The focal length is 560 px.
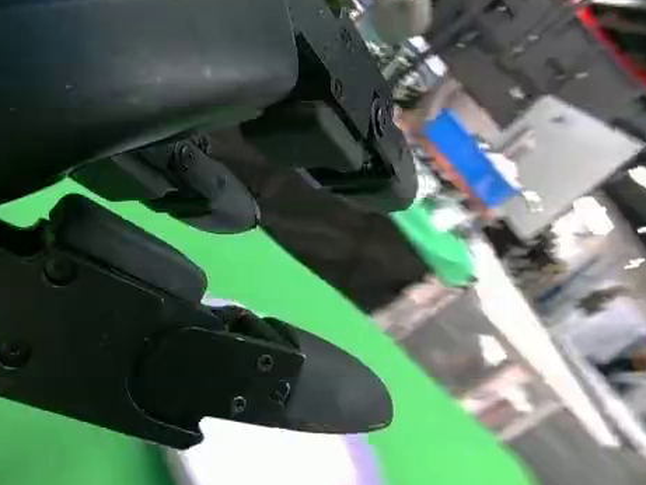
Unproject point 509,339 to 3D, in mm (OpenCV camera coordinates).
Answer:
(436, 229, 1303)

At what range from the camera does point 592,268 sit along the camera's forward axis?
5507 millimetres

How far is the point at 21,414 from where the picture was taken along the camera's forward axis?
9.16 inches

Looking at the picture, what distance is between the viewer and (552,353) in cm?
164.4

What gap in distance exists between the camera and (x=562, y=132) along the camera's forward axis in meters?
1.58

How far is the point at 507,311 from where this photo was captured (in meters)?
1.54

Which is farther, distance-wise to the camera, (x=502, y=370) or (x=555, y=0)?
(x=555, y=0)

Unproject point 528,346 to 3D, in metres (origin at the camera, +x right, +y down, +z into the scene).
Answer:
(0.525, 0.268, 1.420)

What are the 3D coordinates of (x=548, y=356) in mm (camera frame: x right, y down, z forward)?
(629, 321, 1553)

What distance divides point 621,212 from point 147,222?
584.4 cm

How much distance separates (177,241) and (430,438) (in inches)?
13.23

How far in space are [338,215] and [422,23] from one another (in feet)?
2.76

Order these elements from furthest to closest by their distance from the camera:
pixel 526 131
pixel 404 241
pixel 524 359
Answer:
pixel 526 131 > pixel 524 359 > pixel 404 241

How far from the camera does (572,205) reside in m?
1.37

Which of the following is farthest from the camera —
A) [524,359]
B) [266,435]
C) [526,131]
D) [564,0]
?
[564,0]

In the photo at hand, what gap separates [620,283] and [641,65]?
86.35 inches

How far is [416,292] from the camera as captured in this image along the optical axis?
1179 mm

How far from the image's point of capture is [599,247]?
547.0cm

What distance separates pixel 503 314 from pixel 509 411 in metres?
1.17

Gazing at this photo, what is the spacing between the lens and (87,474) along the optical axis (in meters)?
0.24

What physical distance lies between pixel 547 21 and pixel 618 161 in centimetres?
123.4

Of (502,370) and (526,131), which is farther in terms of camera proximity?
(526,131)
